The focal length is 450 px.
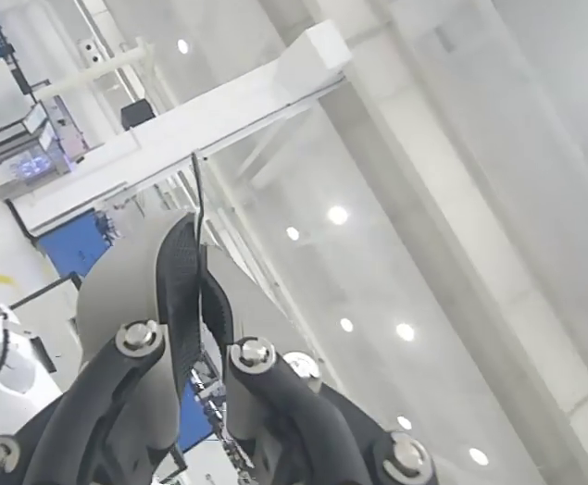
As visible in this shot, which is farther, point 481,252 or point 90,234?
point 90,234

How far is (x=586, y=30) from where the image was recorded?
8.459 feet

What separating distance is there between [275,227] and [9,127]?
10.526 feet

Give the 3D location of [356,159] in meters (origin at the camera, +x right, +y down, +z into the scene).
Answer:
(0.548, -0.769, 4.078)

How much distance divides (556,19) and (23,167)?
4321mm

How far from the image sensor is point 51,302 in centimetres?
111.3

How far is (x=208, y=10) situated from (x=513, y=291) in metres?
3.836

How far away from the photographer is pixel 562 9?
2.625 meters

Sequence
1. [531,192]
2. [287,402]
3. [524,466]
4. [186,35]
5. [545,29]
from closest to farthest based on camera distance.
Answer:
[287,402] < [545,29] < [531,192] < [524,466] < [186,35]

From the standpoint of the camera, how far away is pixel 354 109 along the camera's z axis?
3828 mm

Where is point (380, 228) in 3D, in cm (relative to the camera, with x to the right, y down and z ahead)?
(75.8, -13.3, 413.1)

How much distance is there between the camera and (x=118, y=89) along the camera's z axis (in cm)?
485.8

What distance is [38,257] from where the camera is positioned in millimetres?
4256

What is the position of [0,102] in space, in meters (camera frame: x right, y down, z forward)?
(-2.320, -1.130, 2.883)

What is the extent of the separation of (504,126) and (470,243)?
810mm

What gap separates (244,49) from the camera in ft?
14.111

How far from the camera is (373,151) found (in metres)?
3.871

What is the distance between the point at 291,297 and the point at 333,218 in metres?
1.523

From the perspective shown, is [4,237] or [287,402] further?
[4,237]

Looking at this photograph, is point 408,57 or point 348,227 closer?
point 408,57

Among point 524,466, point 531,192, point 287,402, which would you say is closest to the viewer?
point 287,402

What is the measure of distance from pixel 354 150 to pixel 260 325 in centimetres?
407.9

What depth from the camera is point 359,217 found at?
4274 mm
